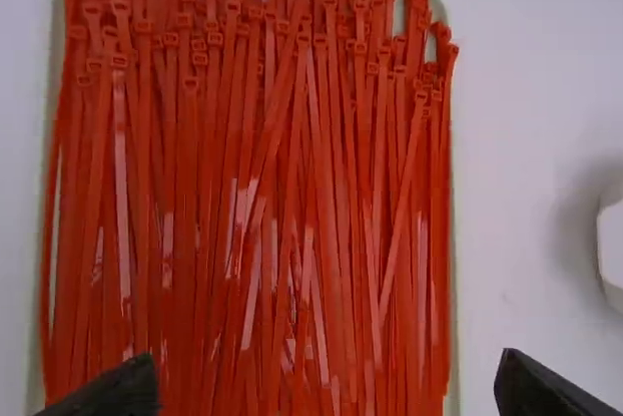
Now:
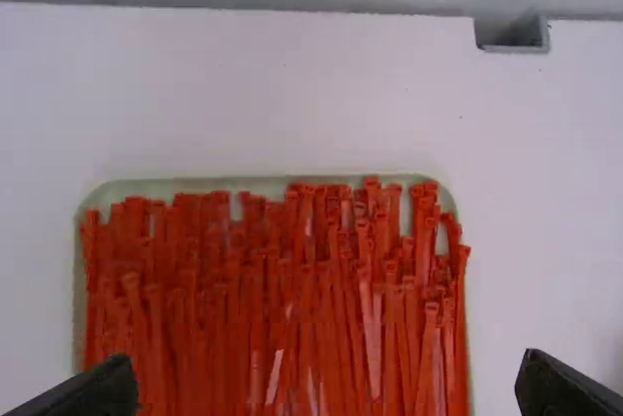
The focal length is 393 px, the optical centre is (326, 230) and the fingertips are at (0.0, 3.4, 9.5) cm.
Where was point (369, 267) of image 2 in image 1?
[364, 49]
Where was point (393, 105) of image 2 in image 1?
out of view
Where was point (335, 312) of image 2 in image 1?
[329, 84]
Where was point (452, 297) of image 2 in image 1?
[439, 91]
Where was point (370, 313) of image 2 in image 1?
[363, 92]
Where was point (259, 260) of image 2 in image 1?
[258, 21]
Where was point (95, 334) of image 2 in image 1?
[74, 74]
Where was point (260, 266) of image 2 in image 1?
[258, 27]
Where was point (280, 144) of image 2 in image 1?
out of view
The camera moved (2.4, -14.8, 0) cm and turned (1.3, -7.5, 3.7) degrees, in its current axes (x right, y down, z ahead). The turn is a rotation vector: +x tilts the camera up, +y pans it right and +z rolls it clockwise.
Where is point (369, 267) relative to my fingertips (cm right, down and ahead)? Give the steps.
In image 1: (364, 49)
Lens distortion: small
With the camera's turn undone = (364, 49) rotated by (-1.3, 7.5, -3.7) degrees = (404, 53)
Parallax in y = 53 - 267 = -214 px
Pixels from centre = 53 - 230 = -177 px
Depth = (focal length × move down - pixels from centre × move ahead) / parallax = (393 × (-14.8) - (-177) × 0) / (-214) = (-5816.4 - 0) / (-214) = -5816.4 / (-214) = 27.2 cm
Right of the camera = (x - centre x) × depth / focal length = (369 - 326) × 27.2 / 393 = 3.0 cm
Down from the camera = (y - centre y) × depth / focal length = (267 - 230) × 27.2 / 393 = 2.6 cm
Offset = (right, down, depth) - fingertips = (3.0, 2.6, 27.2) - (0.0, 3.4, 9.5) = (3.0, -0.8, 17.7) cm
Between the fingers? no
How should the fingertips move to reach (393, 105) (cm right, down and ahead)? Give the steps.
In image 1: out of view, so can't triangulate
Depth by eye ≈ 30.5 cm
Right of the camera = (x - centre x) × depth / focal length = (393 - 326) × 30.5 / 393 = 5.2 cm
Down from the camera = (y - centre y) × depth / focal length = (105 - 230) × 30.5 / 393 = -9.7 cm
Offset = (right, down, depth) - fingertips = (5.2, -9.7, 30.5) - (0.0, 3.4, 9.5) = (5.2, -13.1, 21.0) cm
Between the fingers? no
